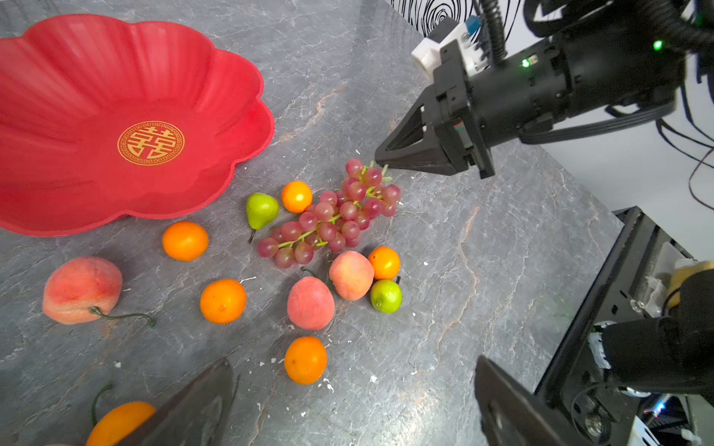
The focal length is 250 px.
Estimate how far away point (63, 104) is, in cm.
24.9
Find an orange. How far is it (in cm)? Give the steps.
Location: (305, 359)
Edge pixels: (284, 360), (327, 360)
Apparent span = 327 − 284 = 43 px
Actual span ≈ 3.3 cm
Distance = focal length × actual span / apparent span = 250 × 3.3 / 43 = 19.2 cm
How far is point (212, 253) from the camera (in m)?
0.23
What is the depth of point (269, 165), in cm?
29.5
